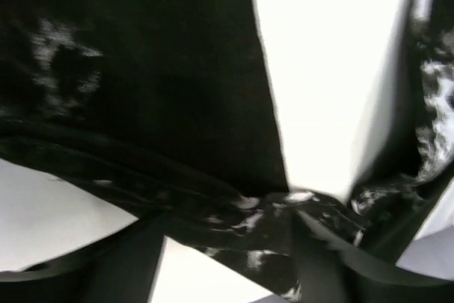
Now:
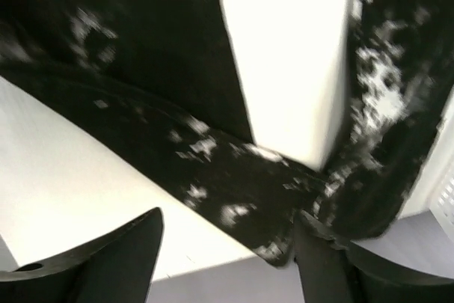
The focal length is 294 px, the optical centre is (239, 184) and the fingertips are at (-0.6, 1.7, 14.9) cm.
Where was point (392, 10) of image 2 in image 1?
out of view
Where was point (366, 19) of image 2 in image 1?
[435, 21]
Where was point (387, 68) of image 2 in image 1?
[453, 84]
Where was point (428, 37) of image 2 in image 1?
out of view
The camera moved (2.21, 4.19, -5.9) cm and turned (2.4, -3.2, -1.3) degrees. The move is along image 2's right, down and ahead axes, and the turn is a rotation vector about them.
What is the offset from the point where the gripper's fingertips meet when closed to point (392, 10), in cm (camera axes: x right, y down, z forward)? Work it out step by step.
Same point in image 1: out of view, so can't triangulate
Estimated depth ≈ 21.2 cm
Right of the camera ≈ 11.2 cm
Down from the camera ≈ -12.7 cm
Offset = (right, down, depth) − fingertips = (11.2, -12.7, 21.2) − (-0.6, 1.7, 14.9) = (11.8, -14.4, 6.3) cm
Would the fingertips close on that exact spot? no
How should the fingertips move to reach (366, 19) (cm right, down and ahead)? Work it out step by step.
Same point in image 1: (435, 21)
Lens distortion: small
With the camera's turn undone = (435, 21) rotated by (-2.4, 3.2, 1.3) degrees = (459, 35)
Parallax in x = 459 − 366 = 93 px
Pixels from centre = 459 − 239 = 220 px
Depth = (focal length × move right − pixels from centre × move ahead) / parallax = (294 × 2.21 − 220 × (-5.9)) / 93 = (649.74 − (-1298)) / 93 = 1947.74 / 93 = 20.9 cm
Right of the camera ≈ 9.2 cm
Down from the camera ≈ -11.9 cm
Offset = (right, down, depth) − fingertips = (9.2, -11.9, 20.9) − (-0.6, 1.7, 14.9) = (9.8, -13.6, 6.0) cm
Would the fingertips close on that exact spot? no
